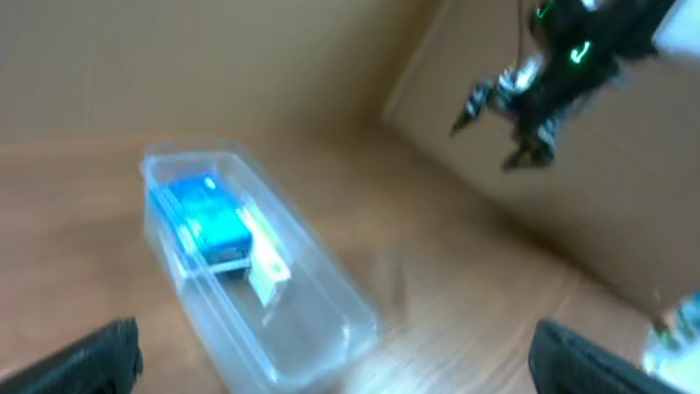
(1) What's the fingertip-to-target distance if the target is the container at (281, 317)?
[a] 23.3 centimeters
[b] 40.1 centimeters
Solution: b
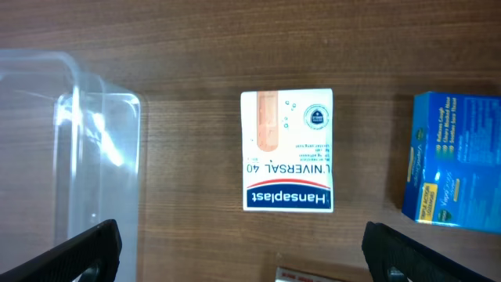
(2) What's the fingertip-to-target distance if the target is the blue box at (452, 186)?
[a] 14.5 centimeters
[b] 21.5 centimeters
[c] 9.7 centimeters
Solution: b
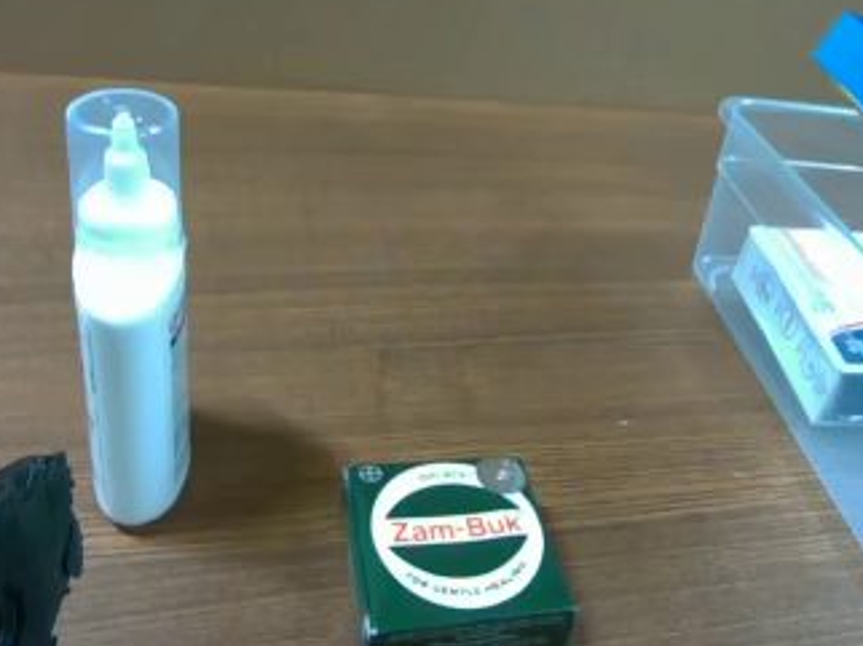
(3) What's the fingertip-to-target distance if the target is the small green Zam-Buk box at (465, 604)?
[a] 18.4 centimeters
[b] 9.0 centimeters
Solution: a
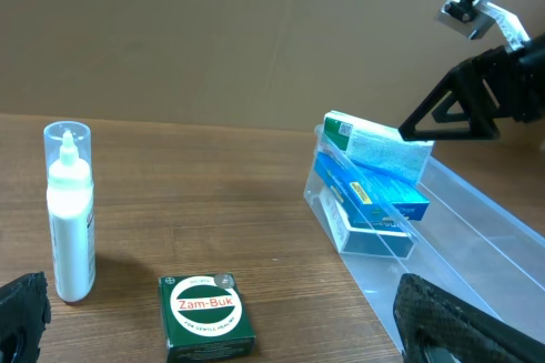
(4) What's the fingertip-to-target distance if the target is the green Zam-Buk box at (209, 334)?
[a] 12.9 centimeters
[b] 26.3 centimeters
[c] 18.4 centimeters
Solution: c
